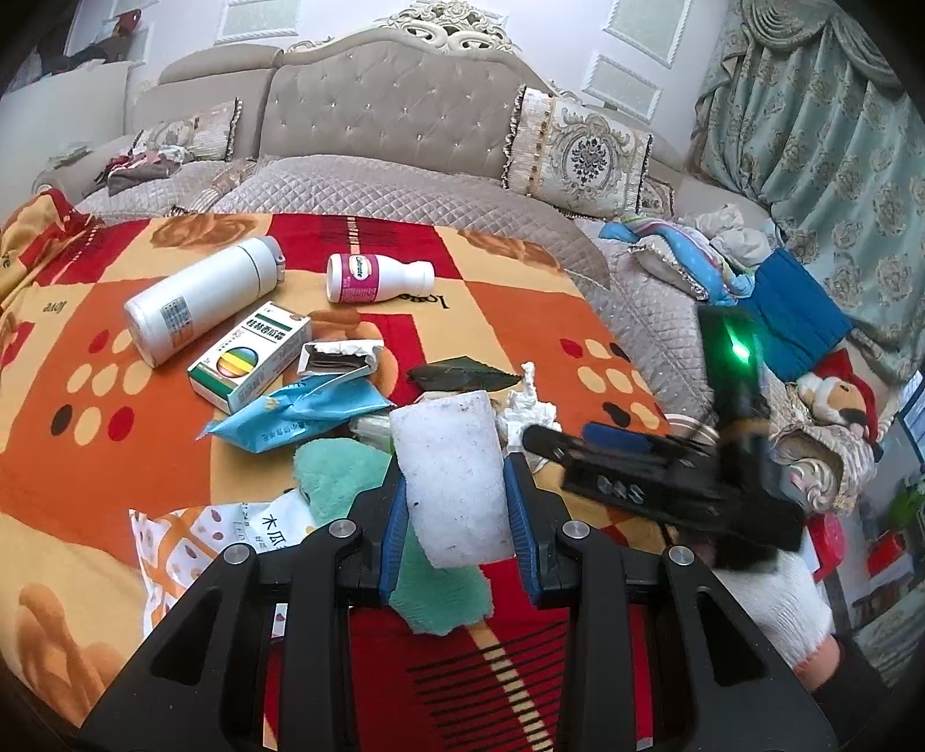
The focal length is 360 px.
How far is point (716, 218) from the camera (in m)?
1.078
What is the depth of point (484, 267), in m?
0.478
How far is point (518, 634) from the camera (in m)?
0.167
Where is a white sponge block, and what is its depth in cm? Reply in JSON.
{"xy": [448, 448], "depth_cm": 10.3}
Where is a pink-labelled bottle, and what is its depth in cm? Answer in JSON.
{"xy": [358, 277], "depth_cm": 32.0}
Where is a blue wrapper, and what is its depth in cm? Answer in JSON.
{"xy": [313, 405], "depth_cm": 19.1}
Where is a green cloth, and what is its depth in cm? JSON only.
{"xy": [435, 601], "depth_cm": 14.2}
